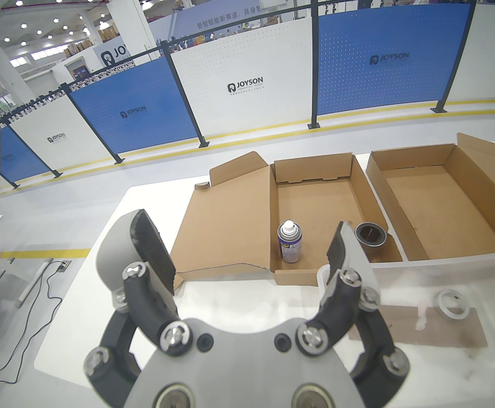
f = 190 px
Suppose the image is mirrored across its vertical midline. Is the black cylindrical bearing then left or right of centre?
Left.
Of the left or right border of the picture, which does the black cylindrical bearing sit nearer to?
Right.
